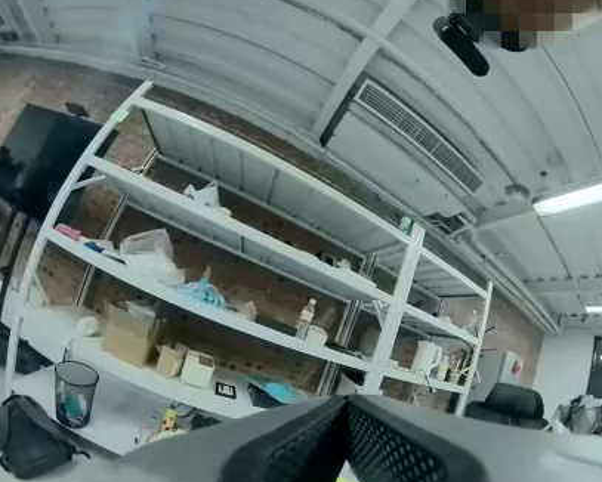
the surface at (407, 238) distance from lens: 127.7 cm
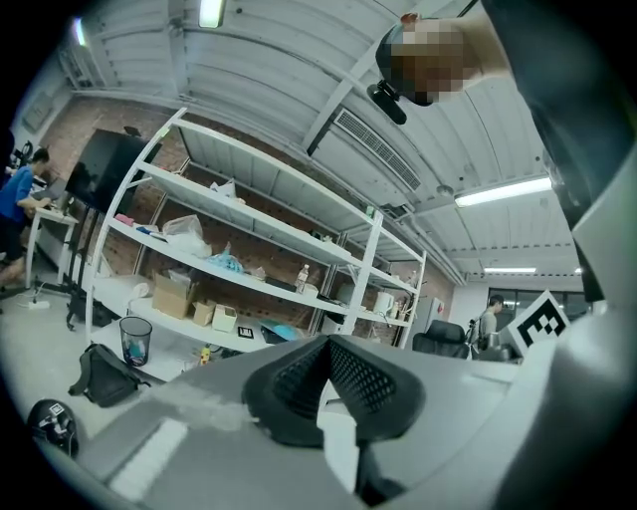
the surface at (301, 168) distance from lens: 162.7 cm
